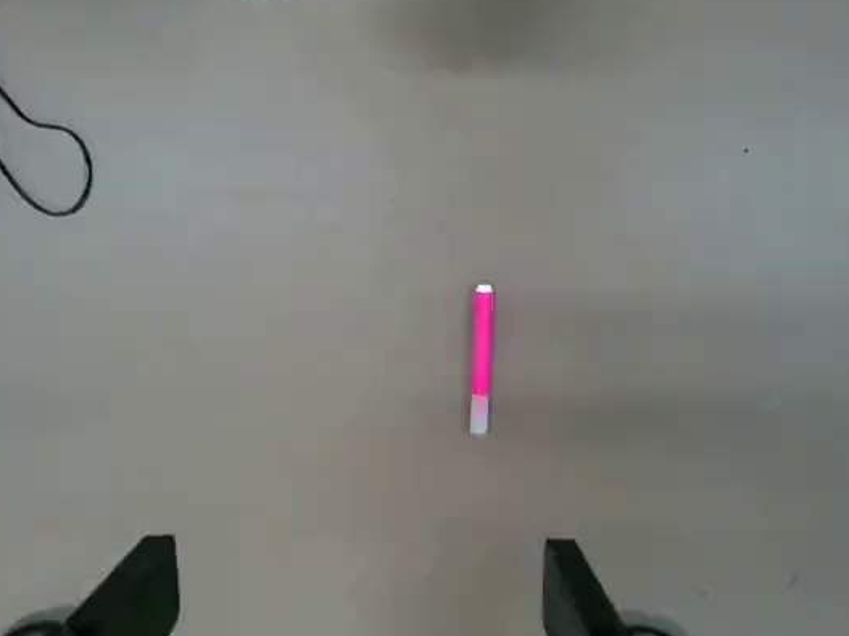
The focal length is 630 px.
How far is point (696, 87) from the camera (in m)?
0.513
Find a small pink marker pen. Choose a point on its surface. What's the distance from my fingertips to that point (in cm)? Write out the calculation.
Where the fingertips would meet: at (364, 548), depth ≈ 15.6 cm
Small pink marker pen: at (482, 295), depth ≈ 53.3 cm
Forward = object depth - fingertip depth = 53.3 - 15.6 = 37.7 cm
Right of the fingertips ≈ 8.0 cm
Down from the fingertips ≈ -9.3 cm
Straight-line distance = √(forward² + right² + down²) = √(37.7² + 8.0² + (-9.3)²) = 39.6 cm
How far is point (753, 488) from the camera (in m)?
0.568
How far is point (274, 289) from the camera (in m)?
0.552
